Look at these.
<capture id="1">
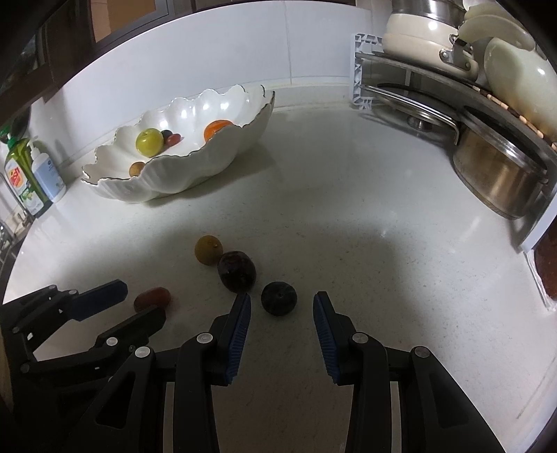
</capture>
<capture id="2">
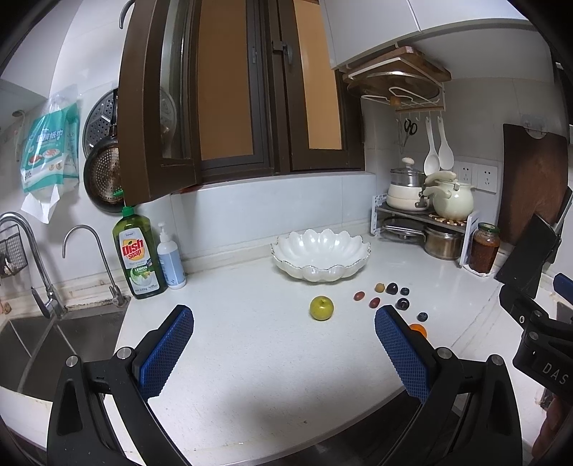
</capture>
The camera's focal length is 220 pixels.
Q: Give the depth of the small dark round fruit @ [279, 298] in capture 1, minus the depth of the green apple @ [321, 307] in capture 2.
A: -27.8 cm
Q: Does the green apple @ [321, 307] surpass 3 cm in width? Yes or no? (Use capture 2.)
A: Yes
